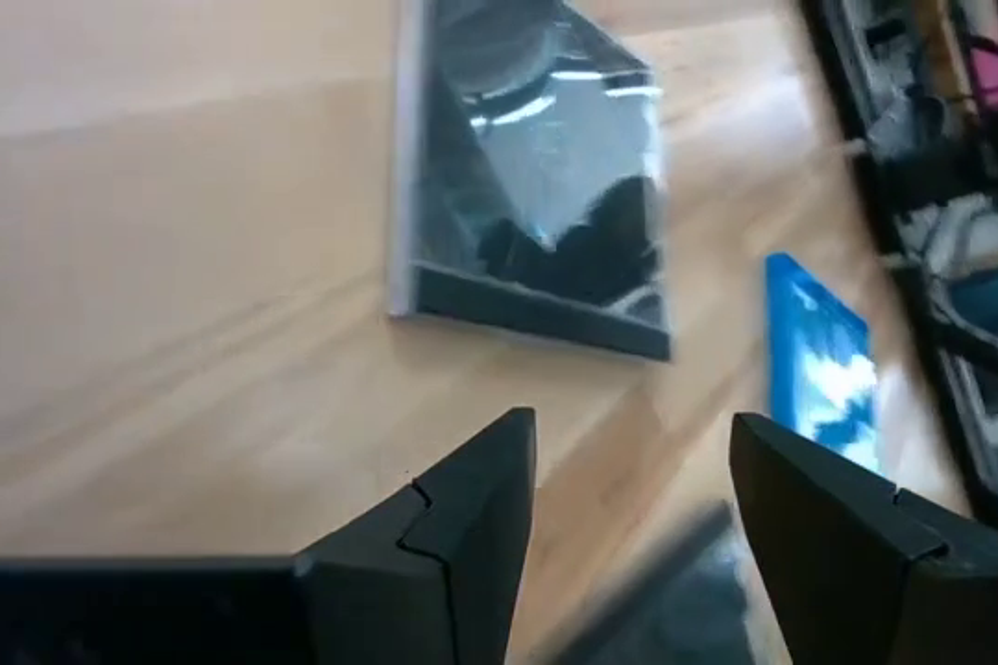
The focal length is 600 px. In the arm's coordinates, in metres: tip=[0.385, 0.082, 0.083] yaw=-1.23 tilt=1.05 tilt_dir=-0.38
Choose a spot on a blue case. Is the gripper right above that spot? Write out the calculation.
Blue case: at (821, 375)
Where the gripper would land: (400, 479)
Offset right in the picture: about 0.267 m
Offset up in the picture: about 0.085 m
Picture right, in the arm's axes = (cos(yaw), sin(yaw)) = (cos(-1.23), sin(-1.23)) = (0.334, -0.942)
Picture up, in the arm's axes = (-sin(yaw), cos(yaw)) = (0.942, 0.334)
Move = offset right * picture right + offset up * picture up = 0.267 * (0.334, -0.942) + 0.085 * (0.942, 0.334) = (0.169, -0.223) m
New position = tip + move = (0.385, 0.082) + (0.169, -0.223) = (0.554, -0.141) m
Length of the move = sqrt(0.169^2 + (-0.223)^2) = 0.280 m
Lined up (within 0.02 m)? 0.280 >= 0.02, so no
